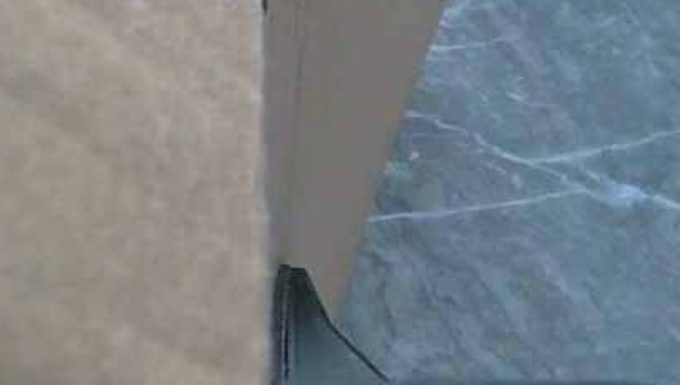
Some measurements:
### Pixel (530, 323) is how far from the camera in mm? Digits only.
353

### Distance, pixel (603, 62) to pixel (587, 5) in mm? Digits only.
39

### In terms of depth, which comes first from the camera: pixel (587, 5) or pixel (597, 261)?
pixel (597, 261)

### Find the distance between pixel (486, 183) and the camera. I need it in mm. Digits only.
382

### At what distance from the camera does pixel (603, 62) appear in mm? Digits only.
409

### Find the depth of pixel (657, 25). I need it in mm. Digits only.
418

### Looking at this photo, what's the depth of pixel (372, 225) in mm? Digits only.
373

